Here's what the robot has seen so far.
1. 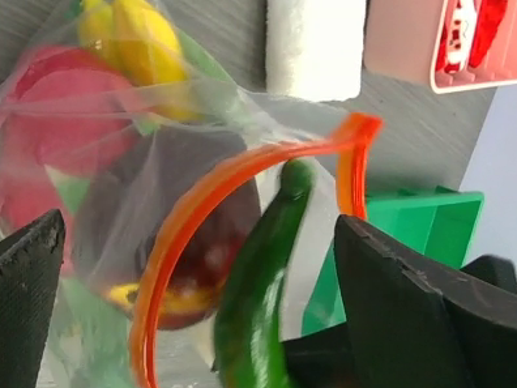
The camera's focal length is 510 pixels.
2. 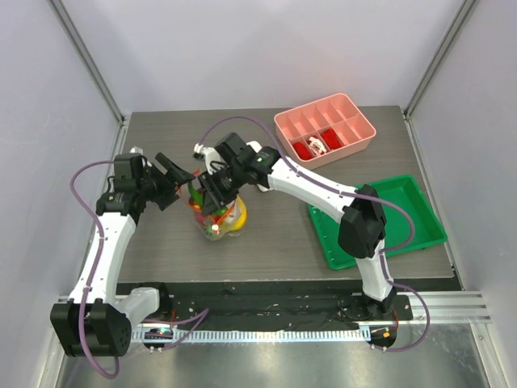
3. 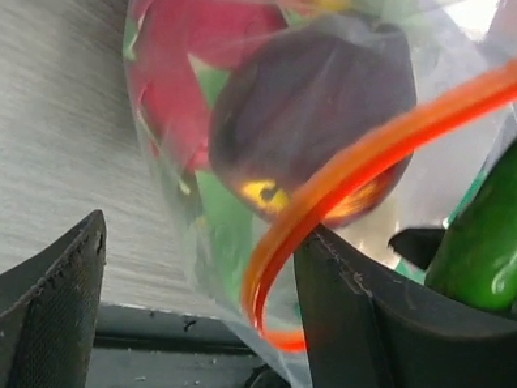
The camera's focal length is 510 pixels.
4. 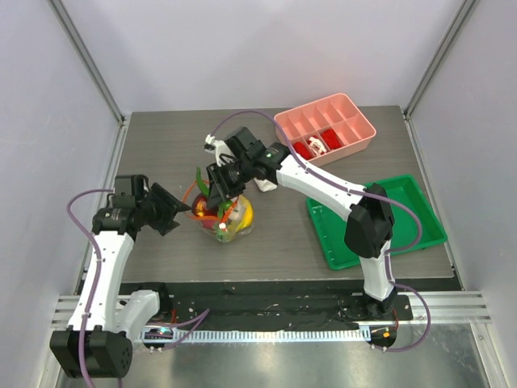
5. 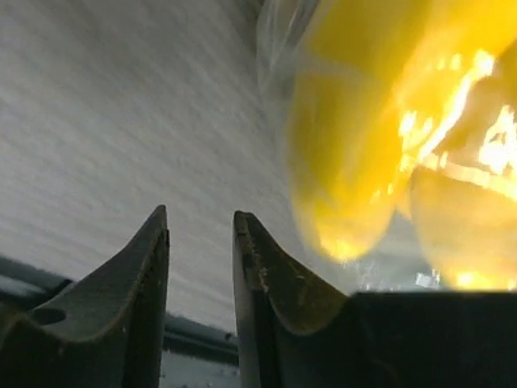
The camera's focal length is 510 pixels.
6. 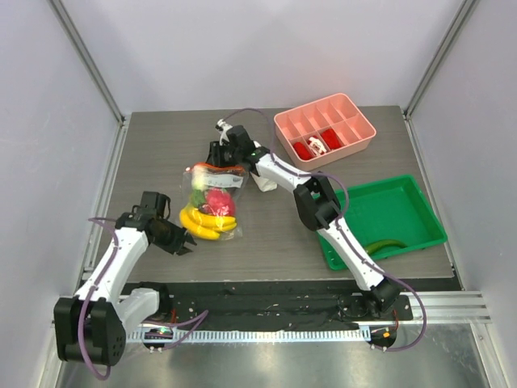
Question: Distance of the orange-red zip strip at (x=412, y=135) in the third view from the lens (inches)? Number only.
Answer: 5.5

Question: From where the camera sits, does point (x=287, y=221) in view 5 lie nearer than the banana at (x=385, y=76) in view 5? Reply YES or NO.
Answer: NO

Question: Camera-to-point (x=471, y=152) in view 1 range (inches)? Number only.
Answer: 34.5

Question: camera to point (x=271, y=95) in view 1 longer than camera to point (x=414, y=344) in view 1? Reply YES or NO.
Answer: YES

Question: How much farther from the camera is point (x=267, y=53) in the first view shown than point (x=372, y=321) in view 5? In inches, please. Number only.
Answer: 14.8

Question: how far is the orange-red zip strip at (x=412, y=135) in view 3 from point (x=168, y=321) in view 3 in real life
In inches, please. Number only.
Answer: 14.6

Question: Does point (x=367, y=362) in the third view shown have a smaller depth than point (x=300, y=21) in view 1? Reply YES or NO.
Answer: YES

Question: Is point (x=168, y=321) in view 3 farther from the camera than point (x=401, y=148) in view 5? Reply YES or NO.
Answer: YES

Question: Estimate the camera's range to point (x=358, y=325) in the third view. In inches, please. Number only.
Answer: 3.5

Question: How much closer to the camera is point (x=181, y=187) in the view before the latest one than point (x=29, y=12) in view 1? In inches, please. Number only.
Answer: 2.7

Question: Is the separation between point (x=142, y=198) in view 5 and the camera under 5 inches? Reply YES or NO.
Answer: NO

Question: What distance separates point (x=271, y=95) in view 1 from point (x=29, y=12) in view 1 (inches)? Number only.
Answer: 8.0

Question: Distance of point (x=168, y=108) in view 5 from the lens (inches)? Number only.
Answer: 6.4

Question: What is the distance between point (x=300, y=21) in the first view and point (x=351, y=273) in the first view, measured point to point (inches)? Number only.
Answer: 11.6

